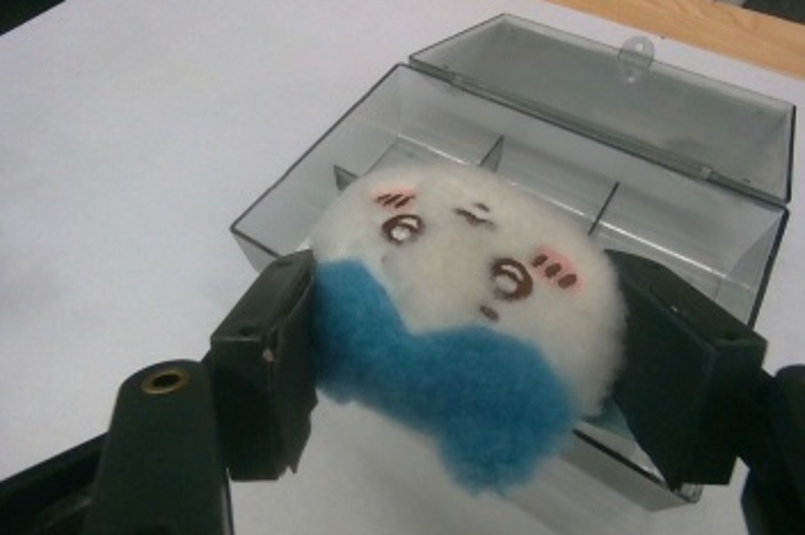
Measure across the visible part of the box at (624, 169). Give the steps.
Real size ≈ 23.6 cm
Edges: (324, 136), (790, 188)
Apparent size = √((790 - 324)² + (188 - 136)²) = 469 px
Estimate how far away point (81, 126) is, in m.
0.303
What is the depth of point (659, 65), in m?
0.304
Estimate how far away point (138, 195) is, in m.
0.270
